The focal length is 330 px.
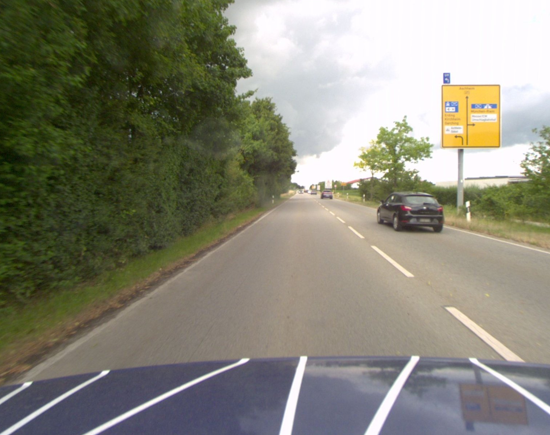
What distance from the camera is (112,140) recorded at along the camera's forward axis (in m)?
6.76

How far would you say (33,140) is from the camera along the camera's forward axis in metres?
4.44

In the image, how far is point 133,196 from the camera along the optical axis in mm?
7397

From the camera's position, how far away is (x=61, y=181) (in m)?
5.37

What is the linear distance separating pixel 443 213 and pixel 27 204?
9.67 m

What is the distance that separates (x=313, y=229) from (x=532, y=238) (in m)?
7.28

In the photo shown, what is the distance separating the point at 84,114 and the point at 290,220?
1251 cm

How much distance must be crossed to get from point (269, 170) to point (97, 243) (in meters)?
28.3

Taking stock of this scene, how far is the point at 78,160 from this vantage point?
4.79 metres

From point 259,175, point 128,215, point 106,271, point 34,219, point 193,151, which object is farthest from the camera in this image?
point 259,175

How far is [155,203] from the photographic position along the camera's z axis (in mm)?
8608

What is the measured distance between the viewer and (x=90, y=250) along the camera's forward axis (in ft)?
20.9

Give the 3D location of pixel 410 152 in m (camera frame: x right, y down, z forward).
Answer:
(10.73, -5.05, 24.57)

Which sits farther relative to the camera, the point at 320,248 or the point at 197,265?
the point at 320,248

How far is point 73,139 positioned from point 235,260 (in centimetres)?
419

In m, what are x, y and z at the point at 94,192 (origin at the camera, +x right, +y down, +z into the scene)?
(-3.22, -0.49, 6.29)

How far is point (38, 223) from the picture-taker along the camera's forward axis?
16.2 feet

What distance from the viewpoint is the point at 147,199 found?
27.0 ft

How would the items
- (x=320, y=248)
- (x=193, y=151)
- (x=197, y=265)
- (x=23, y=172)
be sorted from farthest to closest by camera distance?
(x=193, y=151) > (x=320, y=248) > (x=197, y=265) > (x=23, y=172)

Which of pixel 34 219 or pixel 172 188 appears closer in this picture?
pixel 34 219

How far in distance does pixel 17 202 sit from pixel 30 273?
3.67 feet

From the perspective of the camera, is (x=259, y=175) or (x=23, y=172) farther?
(x=259, y=175)

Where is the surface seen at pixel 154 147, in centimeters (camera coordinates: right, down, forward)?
(-284, -171, 817)
